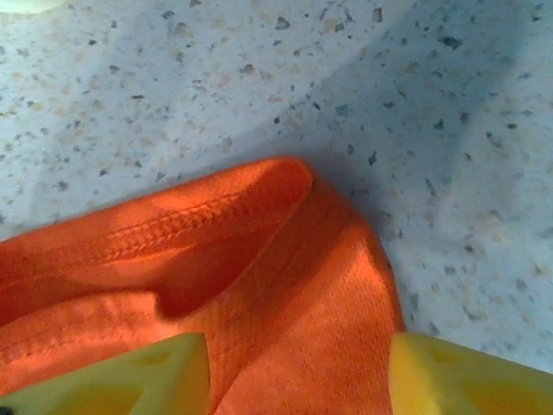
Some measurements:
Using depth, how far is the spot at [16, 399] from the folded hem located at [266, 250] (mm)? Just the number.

53

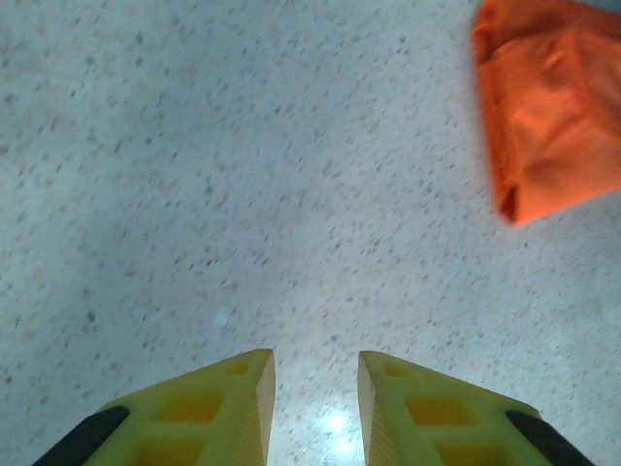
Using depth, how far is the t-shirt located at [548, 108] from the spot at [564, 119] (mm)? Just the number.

17

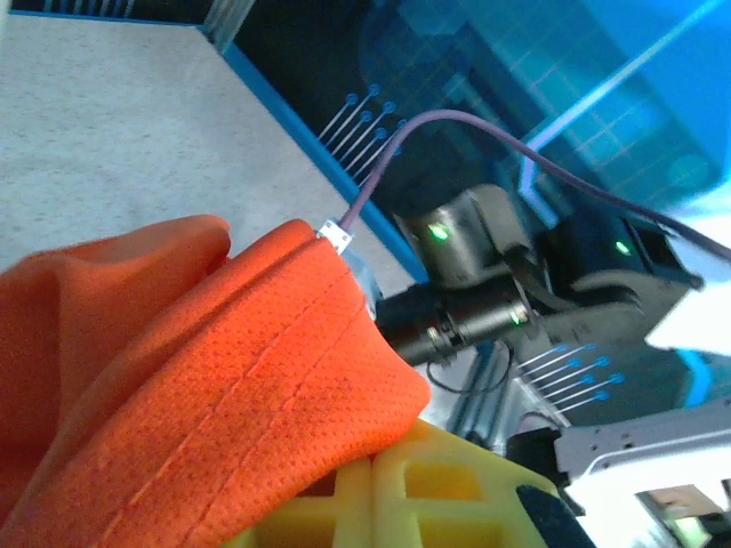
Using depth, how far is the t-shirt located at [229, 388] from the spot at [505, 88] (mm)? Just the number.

656

